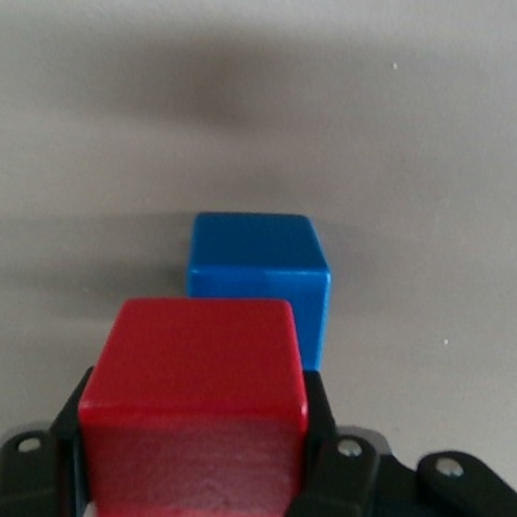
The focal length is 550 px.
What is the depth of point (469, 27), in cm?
20.6
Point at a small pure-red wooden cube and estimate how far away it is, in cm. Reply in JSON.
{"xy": [190, 416], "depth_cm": 12.0}
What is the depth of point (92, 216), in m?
0.227
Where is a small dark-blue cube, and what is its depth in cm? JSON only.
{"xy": [258, 275], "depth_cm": 18.6}
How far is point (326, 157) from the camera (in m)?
0.222
